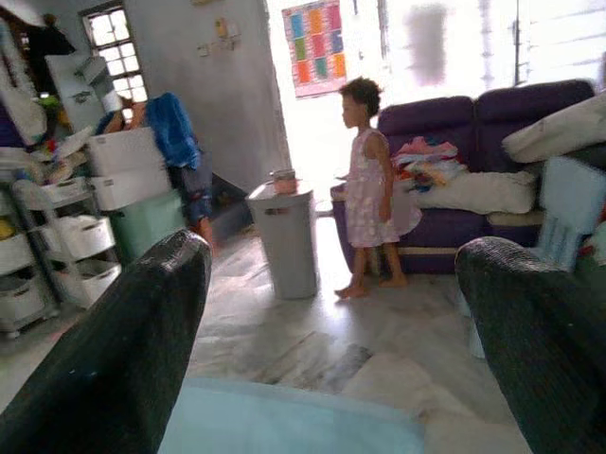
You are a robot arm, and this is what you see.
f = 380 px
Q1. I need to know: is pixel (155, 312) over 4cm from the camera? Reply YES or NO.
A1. YES

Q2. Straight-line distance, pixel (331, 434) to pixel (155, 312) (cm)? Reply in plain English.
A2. Roughly 44cm in a straight line.

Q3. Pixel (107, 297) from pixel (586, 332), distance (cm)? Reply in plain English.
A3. Looks like 9cm.

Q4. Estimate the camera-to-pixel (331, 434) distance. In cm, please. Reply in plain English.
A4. It's about 44cm away.

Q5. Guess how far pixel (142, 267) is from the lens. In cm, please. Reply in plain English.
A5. It's about 8cm away.

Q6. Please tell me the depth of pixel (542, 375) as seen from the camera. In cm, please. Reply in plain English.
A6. I'd estimate 7cm.

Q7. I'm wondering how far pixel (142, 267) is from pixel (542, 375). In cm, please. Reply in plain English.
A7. Straight line: 8cm.

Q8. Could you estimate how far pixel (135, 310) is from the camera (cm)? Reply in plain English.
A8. Approximately 6cm.

